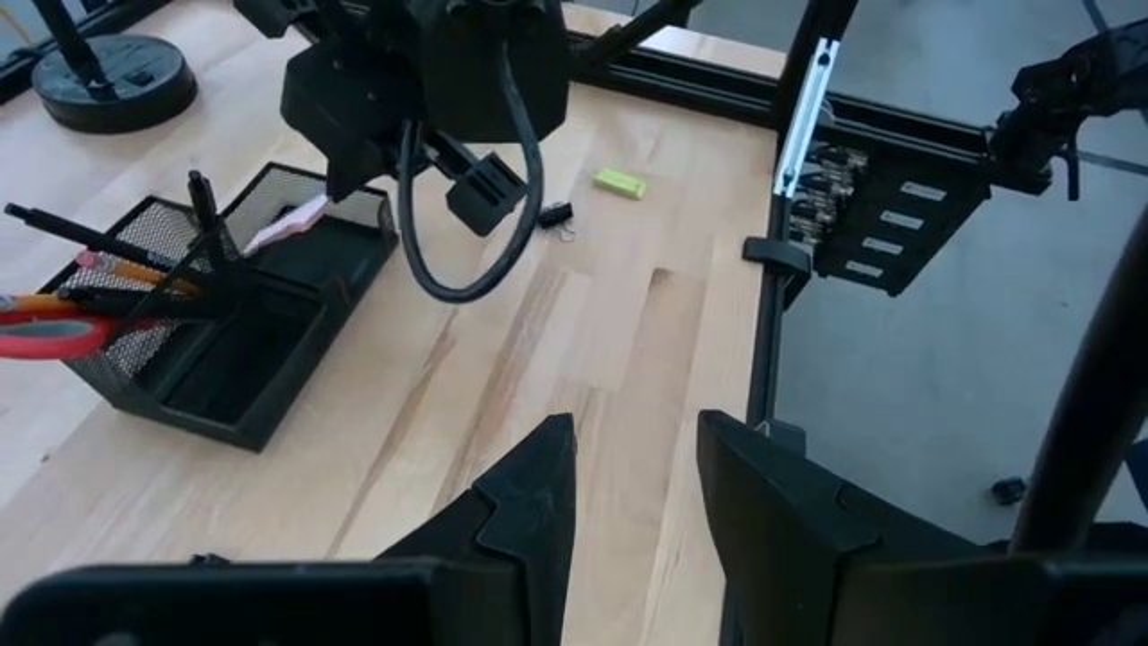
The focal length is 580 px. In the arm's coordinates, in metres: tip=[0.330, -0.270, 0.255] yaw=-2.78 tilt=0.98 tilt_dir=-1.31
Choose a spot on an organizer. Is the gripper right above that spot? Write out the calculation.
Organizer: pixel (208, 375)
Going straight down, the gripper lands at: (526, 639)
Offset right in the image ~ -0.223 m
Offset up in the image ~ 0.153 m
Image right, in the arm's axes = (cos(yaw), sin(yaw)) = (cos(-2.78), sin(-2.78)) = (-0.935, -0.354)
Image up, in the arm's axes = (-sin(yaw), cos(yaw)) = (0.354, -0.935)
Move = offset right * image right + offset up * image up = -0.223 * (-0.935, -0.354) + 0.153 * (0.354, -0.935) = (0.263, -0.064) m
New position = tip + move = (0.330, -0.270) + (0.263, -0.064) = (0.593, -0.334) m
Length of the move = sqrt(0.263**2 + (-0.064)**2) = 0.271 m
Lined up (within 0.02 m)? 0.271 >= 0.02, so no
